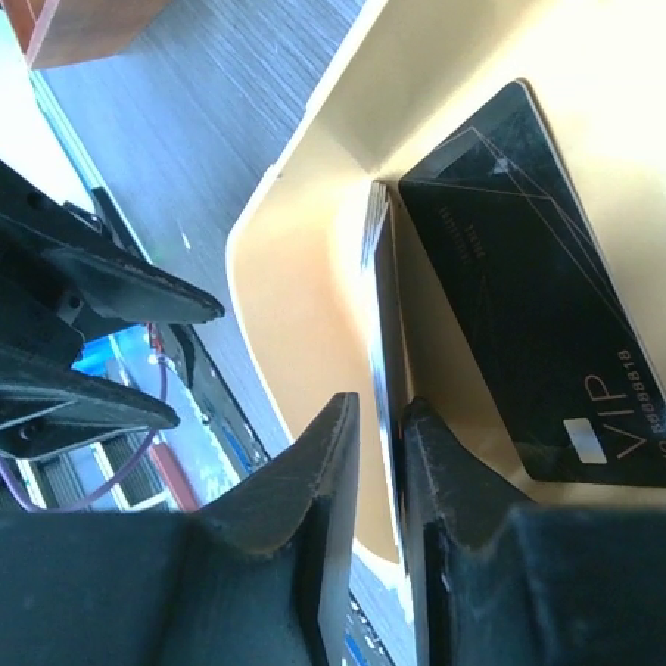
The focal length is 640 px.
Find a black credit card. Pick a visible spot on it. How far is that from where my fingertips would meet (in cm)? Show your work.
Where the fingertips would meet: at (377, 406), depth ≈ 14.9 cm
Black credit card: at (486, 195), depth ≈ 14.1 cm
Forward = object depth - fingertip depth = 14.1 - 14.9 = -0.8 cm
Right of the fingertips ≈ 2.4 cm
Down from the fingertips ≈ -4.8 cm
Straight-line distance = √(forward² + right² + down²) = √((-0.8)² + 2.4² + (-4.8)²) = 5.4 cm
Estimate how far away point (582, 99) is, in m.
0.111
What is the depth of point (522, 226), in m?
0.135
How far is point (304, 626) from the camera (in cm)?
6.1
